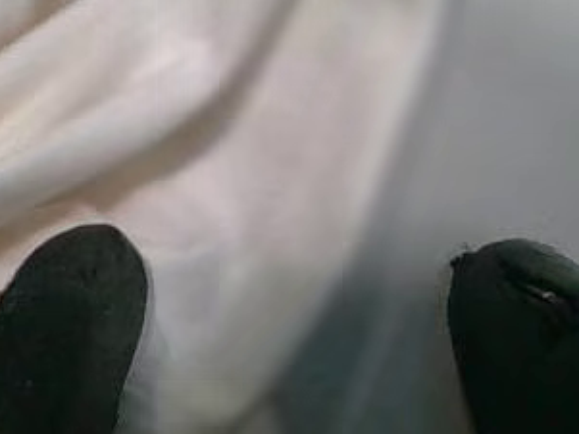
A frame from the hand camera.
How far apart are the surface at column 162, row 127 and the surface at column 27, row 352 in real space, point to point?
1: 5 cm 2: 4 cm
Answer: 1
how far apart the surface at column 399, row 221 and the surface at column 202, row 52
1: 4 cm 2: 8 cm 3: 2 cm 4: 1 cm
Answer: 1
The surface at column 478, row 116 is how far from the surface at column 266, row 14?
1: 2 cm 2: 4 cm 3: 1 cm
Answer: 2
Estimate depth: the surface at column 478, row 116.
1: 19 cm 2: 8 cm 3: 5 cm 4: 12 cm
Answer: 4
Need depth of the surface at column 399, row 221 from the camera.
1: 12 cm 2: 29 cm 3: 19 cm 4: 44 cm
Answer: 1
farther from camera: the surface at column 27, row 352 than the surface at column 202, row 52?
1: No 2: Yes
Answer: 1
